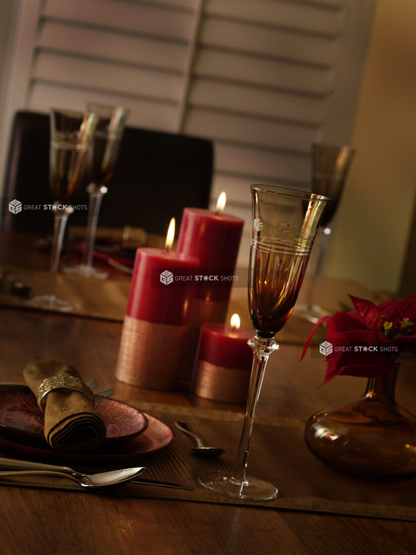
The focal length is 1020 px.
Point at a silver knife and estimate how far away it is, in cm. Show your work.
Pixel: (160, 484)
Opposite edges: (132, 480), (193, 488)
Apparent span = sqrt((193 - 132)^2 + (488 - 480)^2) = 62 px
Real span ≈ 4.8 cm
Distance from the camera = focal length * real span / apparent span = 1020 * 4.8 / 62 = 79.0 cm
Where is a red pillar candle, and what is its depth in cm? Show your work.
Pixel: (212, 259)
Opposite edges: (189, 377), (224, 194)
Apparent span = sqrt((224 - 189)^2 + (377 - 194)^2) = 186 px
Real span ≈ 19.3 cm
Distance from the camera = focal length * real span / apparent span = 1020 * 19.3 / 186 = 105.8 cm
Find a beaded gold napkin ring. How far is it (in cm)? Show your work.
Pixel: (62, 384)
Opposite edges: (37, 389), (89, 389)
Apparent span = 89 - 37 = 52 px
Real span ≈ 4.3 cm
Distance from the camera = focal length * real span / apparent span = 1020 * 4.3 / 52 = 84.3 cm
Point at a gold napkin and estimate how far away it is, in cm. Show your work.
Pixel: (65, 407)
Opposite edges: (40, 361), (89, 449)
Apparent span = sqrt((89 - 40)^2 + (449 - 361)^2) = 101 px
Real span ≈ 8.0 cm
Distance from the camera = focal length * real span / apparent span = 1020 * 8.0 / 101 = 80.8 cm
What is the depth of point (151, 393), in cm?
100.7
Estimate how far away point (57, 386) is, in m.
0.838
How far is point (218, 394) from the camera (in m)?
1.020
